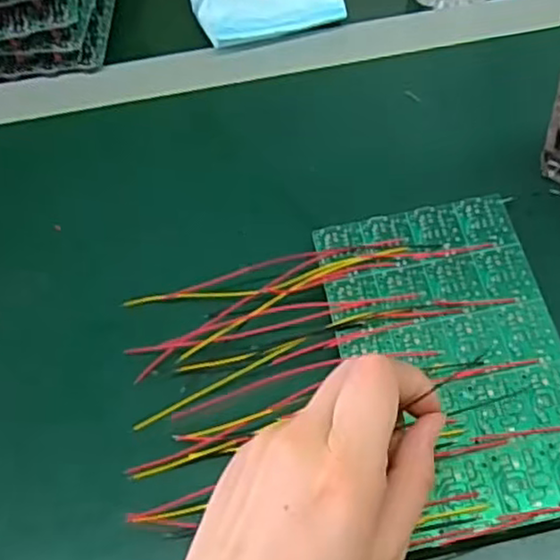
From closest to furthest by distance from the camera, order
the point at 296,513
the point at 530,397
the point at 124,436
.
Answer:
1. the point at 296,513
2. the point at 530,397
3. the point at 124,436

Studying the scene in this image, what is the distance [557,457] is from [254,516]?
0.138m

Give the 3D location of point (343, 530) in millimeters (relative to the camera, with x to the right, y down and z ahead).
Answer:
(20, 80, 211)

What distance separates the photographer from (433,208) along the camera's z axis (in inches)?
14.37

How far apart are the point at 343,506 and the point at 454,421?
101 mm

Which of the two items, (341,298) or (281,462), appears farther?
(341,298)

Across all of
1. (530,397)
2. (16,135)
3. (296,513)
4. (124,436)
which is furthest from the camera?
(16,135)

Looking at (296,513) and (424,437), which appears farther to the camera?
(424,437)

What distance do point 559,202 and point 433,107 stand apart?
100 millimetres

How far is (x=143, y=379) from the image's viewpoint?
0.342 m

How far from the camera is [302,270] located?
13.94 inches

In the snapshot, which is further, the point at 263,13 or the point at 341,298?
the point at 263,13

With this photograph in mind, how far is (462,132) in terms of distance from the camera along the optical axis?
411 millimetres

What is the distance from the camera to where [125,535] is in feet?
0.981

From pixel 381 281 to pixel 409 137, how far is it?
11.5 cm

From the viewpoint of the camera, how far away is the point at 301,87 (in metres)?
0.444

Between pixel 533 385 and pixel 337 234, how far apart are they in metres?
0.128

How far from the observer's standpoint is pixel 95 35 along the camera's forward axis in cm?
50.4

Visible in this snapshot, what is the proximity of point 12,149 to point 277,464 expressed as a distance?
309 mm

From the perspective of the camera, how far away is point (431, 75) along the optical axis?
0.440m

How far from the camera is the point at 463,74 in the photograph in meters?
0.436

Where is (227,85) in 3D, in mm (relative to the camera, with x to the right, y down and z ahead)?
(-31, -120, 453)

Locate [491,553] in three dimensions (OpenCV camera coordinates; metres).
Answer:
(0.089, 0.115, 0.272)
